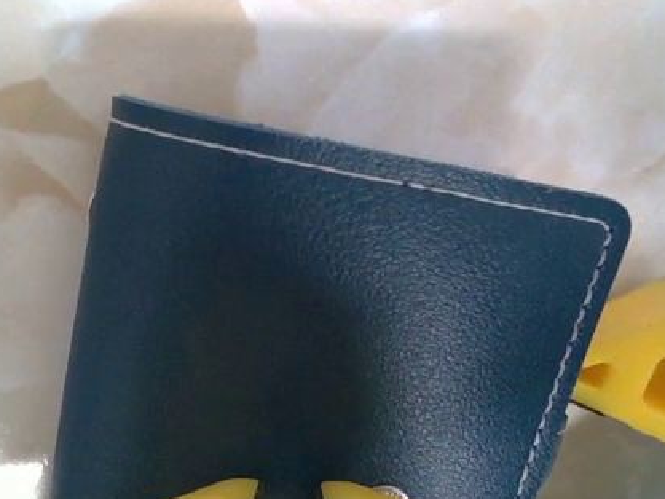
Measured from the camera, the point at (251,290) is 8.2 cm away.
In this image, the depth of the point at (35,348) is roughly 9.3 cm.
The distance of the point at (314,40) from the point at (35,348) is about 6.5 cm.
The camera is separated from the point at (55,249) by 9.1 cm.
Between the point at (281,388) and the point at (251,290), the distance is 1.5 cm.
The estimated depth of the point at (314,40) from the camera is 10.1 cm.
